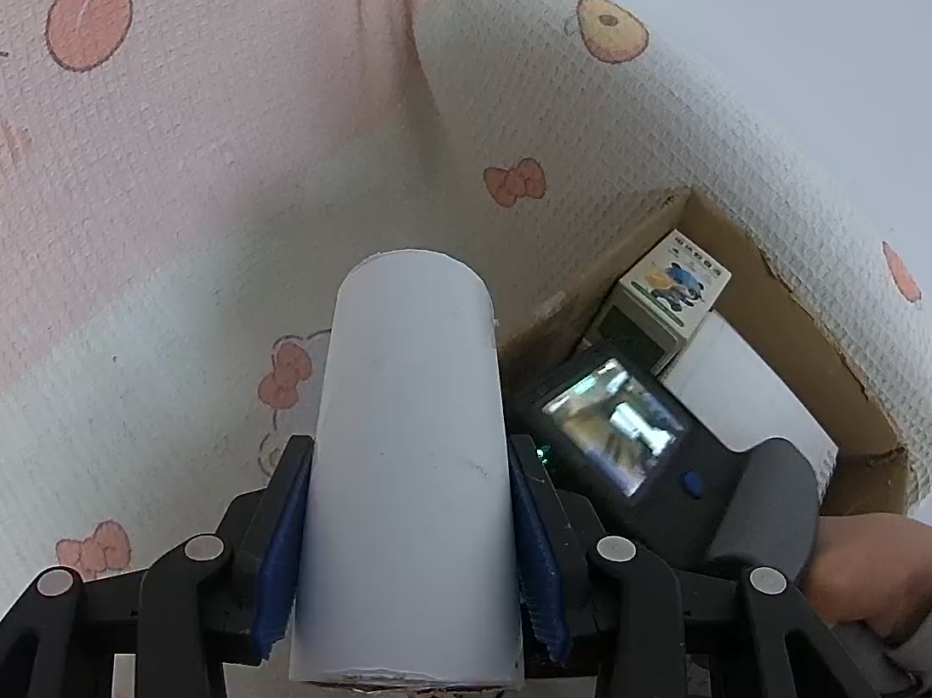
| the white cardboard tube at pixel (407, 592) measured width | 4.0 cm. |
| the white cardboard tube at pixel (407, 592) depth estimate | 8.0 cm. |
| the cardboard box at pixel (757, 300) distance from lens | 27.7 cm. |
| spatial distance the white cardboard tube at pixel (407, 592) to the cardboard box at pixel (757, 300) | 29.6 cm. |
